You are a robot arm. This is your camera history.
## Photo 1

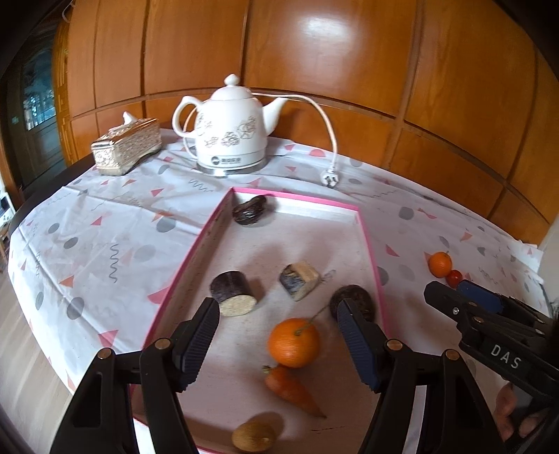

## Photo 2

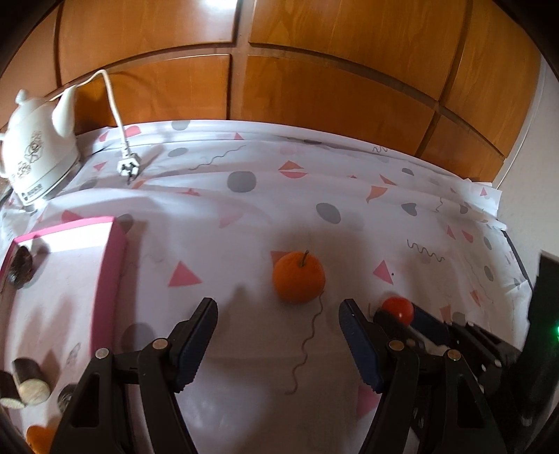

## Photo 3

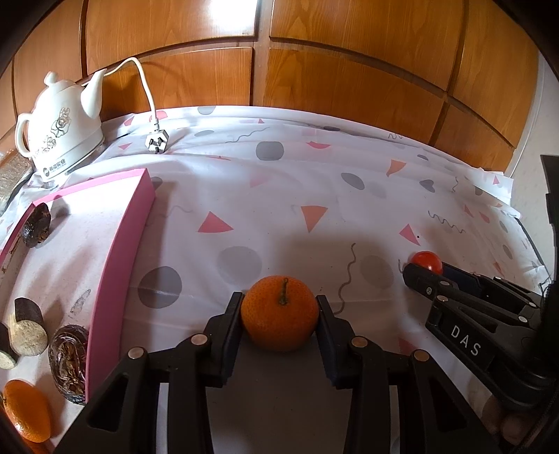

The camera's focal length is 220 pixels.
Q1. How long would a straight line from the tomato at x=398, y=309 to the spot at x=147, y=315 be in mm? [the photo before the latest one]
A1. 194

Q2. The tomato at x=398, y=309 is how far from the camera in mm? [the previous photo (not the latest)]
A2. 150

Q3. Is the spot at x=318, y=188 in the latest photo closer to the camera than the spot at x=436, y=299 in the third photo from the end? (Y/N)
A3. N.

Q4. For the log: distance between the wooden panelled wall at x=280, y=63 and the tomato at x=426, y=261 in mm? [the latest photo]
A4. 356

